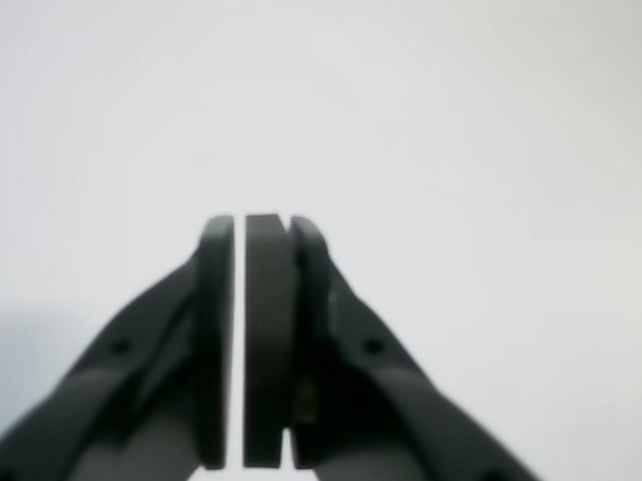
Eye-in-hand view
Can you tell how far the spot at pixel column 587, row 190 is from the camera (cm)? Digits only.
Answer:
20.0
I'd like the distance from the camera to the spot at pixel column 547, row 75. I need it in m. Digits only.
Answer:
0.209
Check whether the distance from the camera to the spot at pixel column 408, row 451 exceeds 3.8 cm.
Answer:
yes
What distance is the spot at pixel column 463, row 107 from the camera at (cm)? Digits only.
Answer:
20.8
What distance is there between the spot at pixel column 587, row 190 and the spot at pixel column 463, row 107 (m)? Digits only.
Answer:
0.048
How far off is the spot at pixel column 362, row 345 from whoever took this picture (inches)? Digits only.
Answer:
3.4
